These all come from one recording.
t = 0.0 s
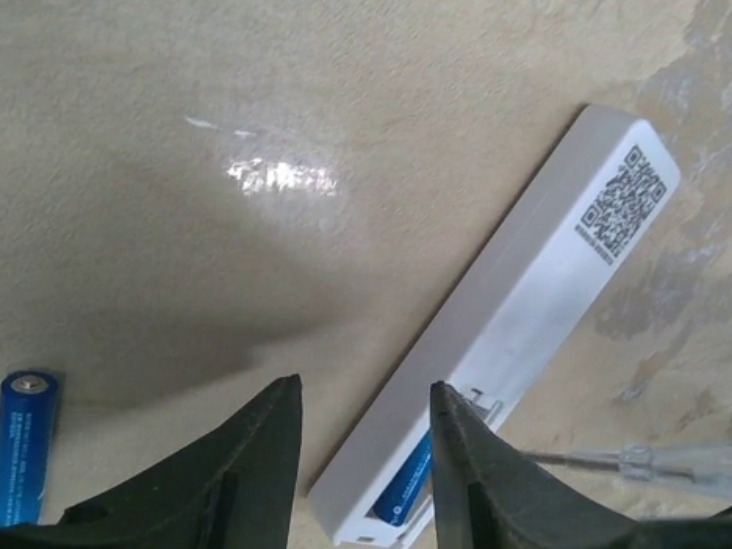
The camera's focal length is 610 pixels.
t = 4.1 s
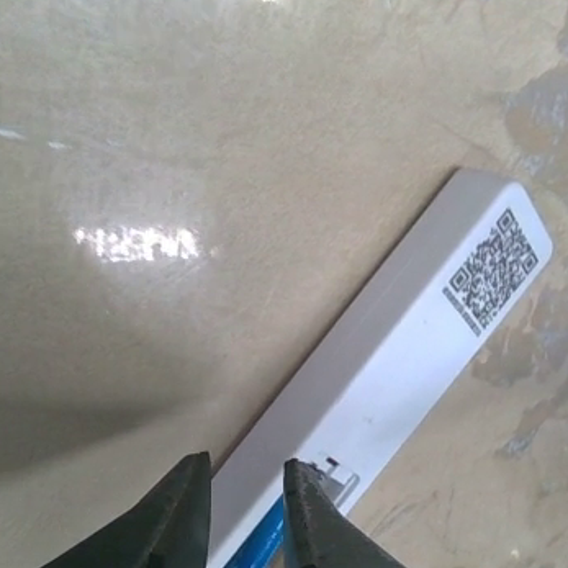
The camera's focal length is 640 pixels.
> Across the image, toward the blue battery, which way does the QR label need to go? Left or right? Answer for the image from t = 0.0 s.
left
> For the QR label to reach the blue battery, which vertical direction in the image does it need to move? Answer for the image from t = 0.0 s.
down
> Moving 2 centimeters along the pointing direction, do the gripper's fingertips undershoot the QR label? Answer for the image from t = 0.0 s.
yep
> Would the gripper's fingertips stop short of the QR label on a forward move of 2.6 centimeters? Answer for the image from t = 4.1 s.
yep
